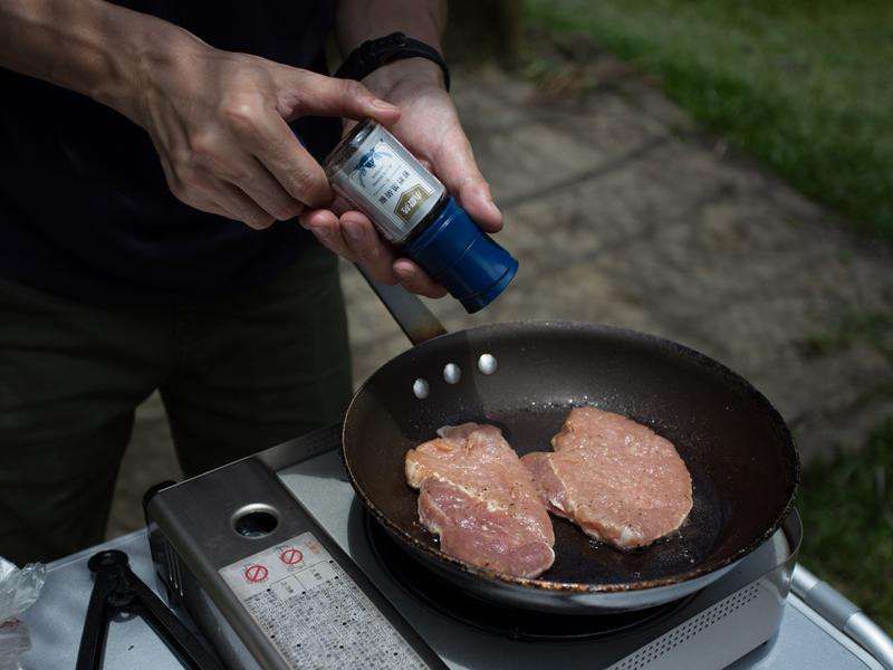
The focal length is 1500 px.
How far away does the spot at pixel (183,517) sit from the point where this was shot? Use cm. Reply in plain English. The camera sees the spot at pixel (183,517) at a depth of 85.7 centimeters.
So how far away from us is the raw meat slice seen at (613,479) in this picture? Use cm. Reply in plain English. The raw meat slice seen at (613,479) is at a depth of 90.9 centimeters.
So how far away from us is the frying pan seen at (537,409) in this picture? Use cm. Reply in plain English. In camera coordinates, the frying pan seen at (537,409) has a depth of 98.6 centimeters.
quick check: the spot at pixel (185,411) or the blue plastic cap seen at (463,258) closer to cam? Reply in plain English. In the comparison between the spot at pixel (185,411) and the blue plastic cap seen at (463,258), the closer to the camera is the blue plastic cap seen at (463,258).
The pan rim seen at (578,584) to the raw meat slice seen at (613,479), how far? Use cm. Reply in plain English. A string stretched from the pan rim seen at (578,584) to the raw meat slice seen at (613,479) would measure 14.1 centimeters.
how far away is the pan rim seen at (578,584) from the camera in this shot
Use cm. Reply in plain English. The depth of the pan rim seen at (578,584) is 77.8 centimeters.
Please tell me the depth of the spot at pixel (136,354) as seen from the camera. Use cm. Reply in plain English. Seen from the camera, the spot at pixel (136,354) lies at a depth of 105.3 centimeters.
